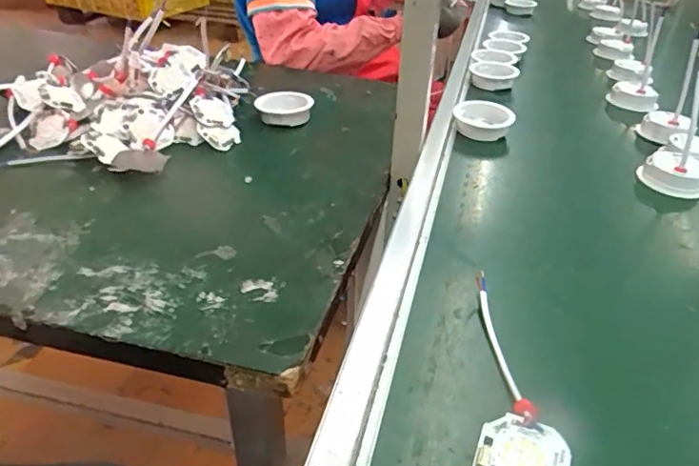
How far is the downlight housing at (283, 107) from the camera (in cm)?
68.9
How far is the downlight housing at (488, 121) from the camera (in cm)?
66.0
